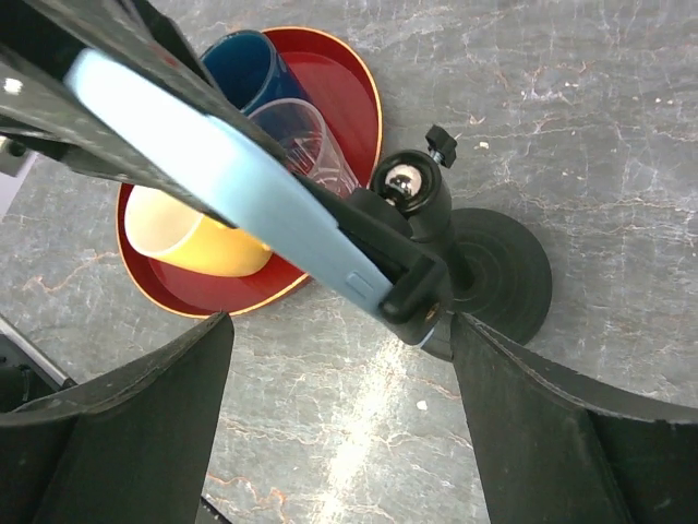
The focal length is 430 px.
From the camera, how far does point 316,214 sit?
8.4cm

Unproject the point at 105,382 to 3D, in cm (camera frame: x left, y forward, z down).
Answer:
(5.0, 8.8, 2.5)

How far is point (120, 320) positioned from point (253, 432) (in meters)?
0.204

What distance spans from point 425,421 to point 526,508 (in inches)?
8.46

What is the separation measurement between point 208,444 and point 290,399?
0.224 m

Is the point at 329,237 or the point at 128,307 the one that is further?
the point at 128,307

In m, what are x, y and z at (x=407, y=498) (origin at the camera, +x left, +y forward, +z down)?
(-0.041, 0.285, 0.159)

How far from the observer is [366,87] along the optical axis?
383 millimetres

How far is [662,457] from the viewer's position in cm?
5.1

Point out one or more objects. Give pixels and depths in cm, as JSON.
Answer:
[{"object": "black phone stand", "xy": [496, 273], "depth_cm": 28.8}, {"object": "pale blue phone", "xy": [235, 175], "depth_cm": 7.0}]

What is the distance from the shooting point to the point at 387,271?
0.121 m

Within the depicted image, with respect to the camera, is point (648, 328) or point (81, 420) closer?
point (81, 420)

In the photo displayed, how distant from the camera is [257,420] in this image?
346 millimetres

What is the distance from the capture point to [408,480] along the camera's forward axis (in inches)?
11.34

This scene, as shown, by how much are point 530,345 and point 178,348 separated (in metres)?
0.241

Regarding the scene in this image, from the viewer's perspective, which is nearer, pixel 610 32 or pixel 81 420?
pixel 81 420

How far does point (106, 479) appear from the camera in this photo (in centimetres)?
7.1

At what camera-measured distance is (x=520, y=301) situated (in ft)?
0.917
